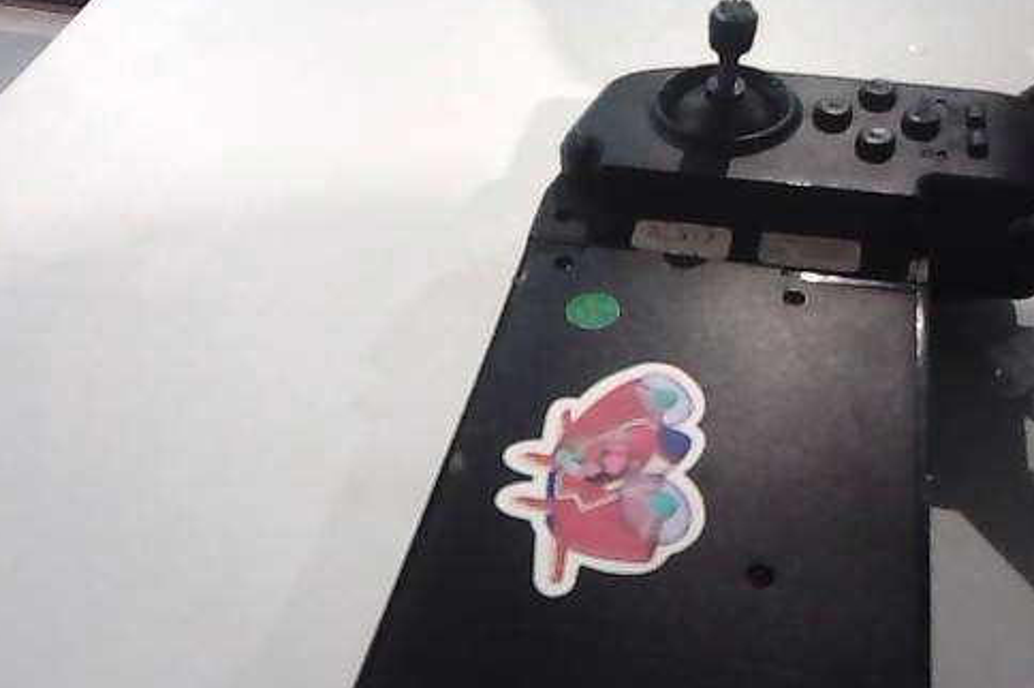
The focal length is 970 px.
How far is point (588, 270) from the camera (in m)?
0.20
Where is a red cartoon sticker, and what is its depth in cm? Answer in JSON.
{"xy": [609, 503], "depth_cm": 16.1}
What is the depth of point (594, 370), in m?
0.18
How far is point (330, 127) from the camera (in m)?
0.27
